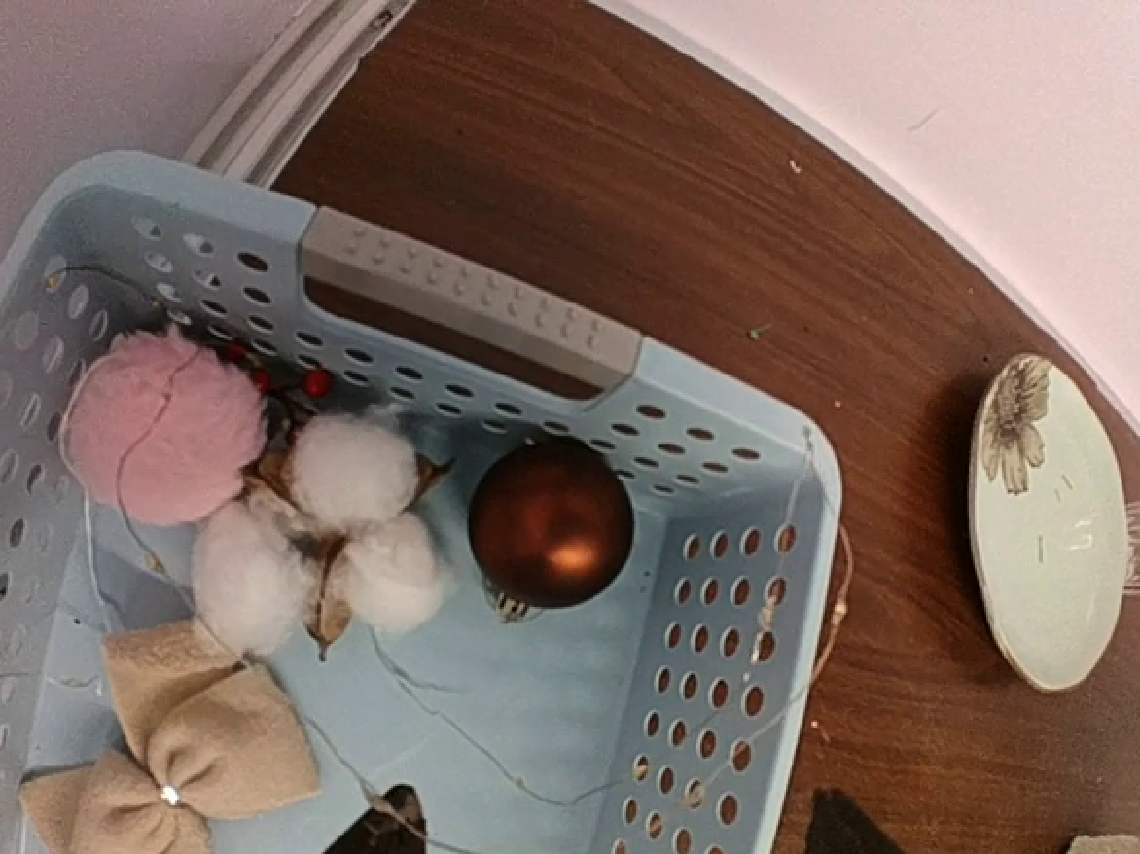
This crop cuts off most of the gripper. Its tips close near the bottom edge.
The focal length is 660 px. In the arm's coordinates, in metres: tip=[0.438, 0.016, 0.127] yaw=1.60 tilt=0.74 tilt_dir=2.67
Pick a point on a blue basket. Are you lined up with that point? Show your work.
Blue basket: at (642, 695)
Where the gripper would land if lowered vertically: (474, 720)
Gap right in the image ≈ 0.054 m
Gap up in the image ≈ 0.008 m
Image right, in the arm's axes = (cos(yaw), sin(yaw)) = (cos(1.60), sin(1.60)) = (-0.029, 1.000)
Image up, in the arm's axes = (-sin(yaw), cos(yaw)) = (-1.000, -0.029)
Move = gap right × image right + gap up × image up = 0.054 × (-0.029, 1.000) + 0.008 × (-1.000, -0.029) = (-0.010, 0.054) m
Target = tip + move = (0.438, 0.016) + (-0.010, 0.054) = (0.428, 0.070) m
Length of the move = √((-0.010)² + 0.054²) = 0.055 m
Lined up (within 0.02 m)? 0.055 ≥ 0.02, so no
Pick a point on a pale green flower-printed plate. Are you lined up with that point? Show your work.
Pale green flower-printed plate: at (1049, 535)
Where the gripper would land if lowered vertically: (474, 720)
Gap right in the image ≈ 0.329 m
Gap up in the image ≈ 0.073 m
Image right, in the arm's axes = (cos(yaw), sin(yaw)) = (cos(1.60), sin(1.60)) = (-0.029, 1.000)
Image up, in the arm's axes = (-sin(yaw), cos(yaw)) = (-1.000, -0.029)
Move = gap right × image right + gap up × image up = 0.329 × (-0.029, 1.000) + 0.073 × (-1.000, -0.029) = (-0.083, 0.327) m
Target = tip + move = (0.438, 0.016) + (-0.083, 0.327) = (0.355, 0.343) m
Length of the move = √((-0.083)² + 0.327²) = 0.337 m
Lined up (within 0.02 m)? 0.337 ≥ 0.02, so no
